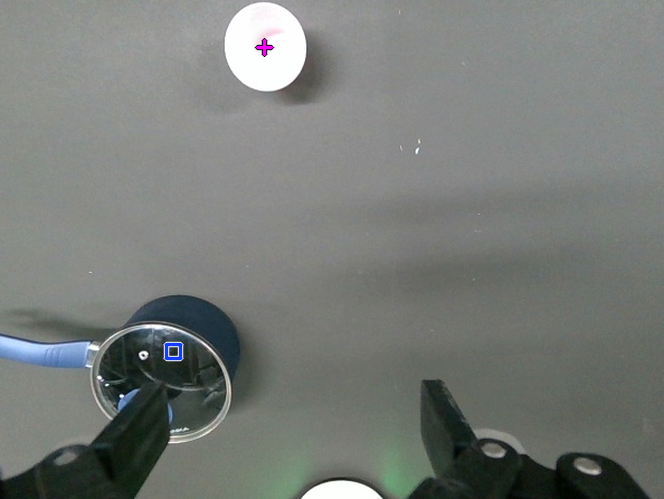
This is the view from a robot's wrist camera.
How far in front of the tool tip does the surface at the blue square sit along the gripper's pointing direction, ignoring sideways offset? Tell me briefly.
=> Still 35.7cm.
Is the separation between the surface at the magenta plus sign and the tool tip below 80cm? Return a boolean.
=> true
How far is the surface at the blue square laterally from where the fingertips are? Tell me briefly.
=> 17.3cm to the left, approximately.
